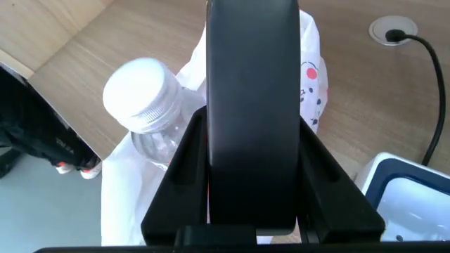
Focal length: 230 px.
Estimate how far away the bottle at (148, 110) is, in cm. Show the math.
Real span ≈ 3.7 cm
Endpoints: (131, 131), (176, 79)
Span in the image = √((176 - 131)² + (131 - 79)²) = 69 px
Distance from the camera = focal length · real span / span in the image = 230 · 3.7 / 69 = 12.3 cm
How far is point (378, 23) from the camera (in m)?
0.35
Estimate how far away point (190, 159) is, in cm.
8.9
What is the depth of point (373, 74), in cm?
30.5
